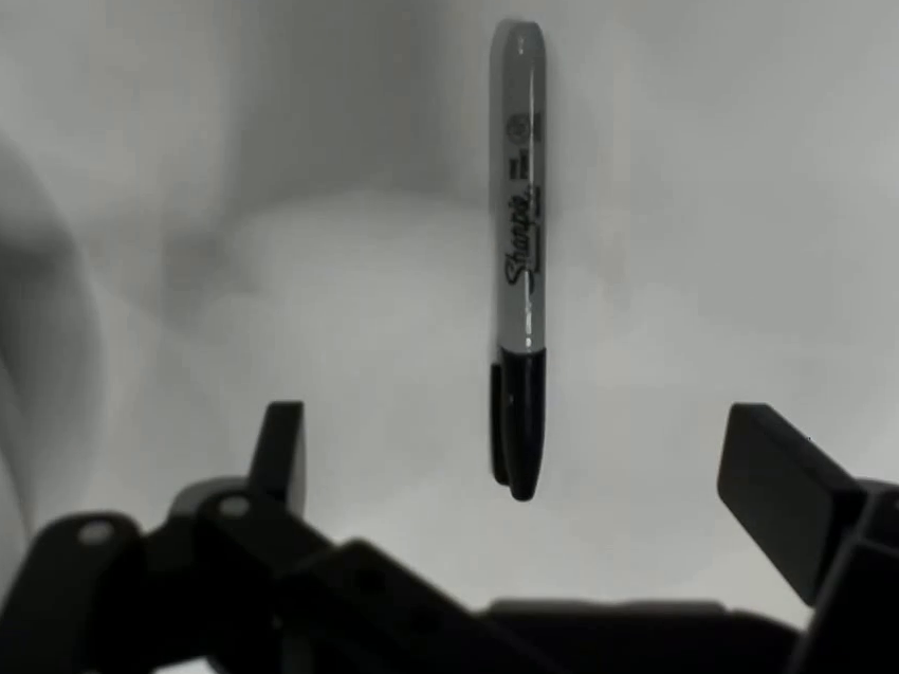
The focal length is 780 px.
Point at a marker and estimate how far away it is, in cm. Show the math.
Position in the image: (523, 224)
Edges: (516, 498), (518, 21)
Span in the image = sqrt((518 - 516)^2 + (498 - 21)^2) = 477 px
Real span ≈ 13.4 cm
Distance from the camera = focal length * real span / span in the image = 780 * 13.4 / 477 = 21.9 cm
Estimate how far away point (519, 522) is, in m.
0.25
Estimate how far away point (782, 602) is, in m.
0.28
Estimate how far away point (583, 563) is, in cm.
26.4
